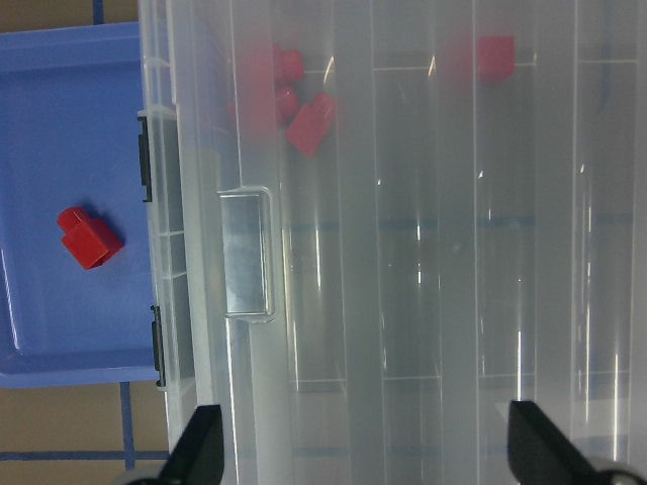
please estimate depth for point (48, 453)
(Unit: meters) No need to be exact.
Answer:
Roughly 0.48 m.
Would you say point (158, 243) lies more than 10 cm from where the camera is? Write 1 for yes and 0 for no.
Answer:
1
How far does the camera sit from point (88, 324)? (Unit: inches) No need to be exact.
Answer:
Roughly 18 in.
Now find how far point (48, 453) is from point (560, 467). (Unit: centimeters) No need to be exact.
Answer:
Roughly 53 cm.
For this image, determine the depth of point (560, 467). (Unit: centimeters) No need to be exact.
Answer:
Roughly 11 cm.
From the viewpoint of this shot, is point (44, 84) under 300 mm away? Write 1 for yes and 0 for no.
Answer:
0
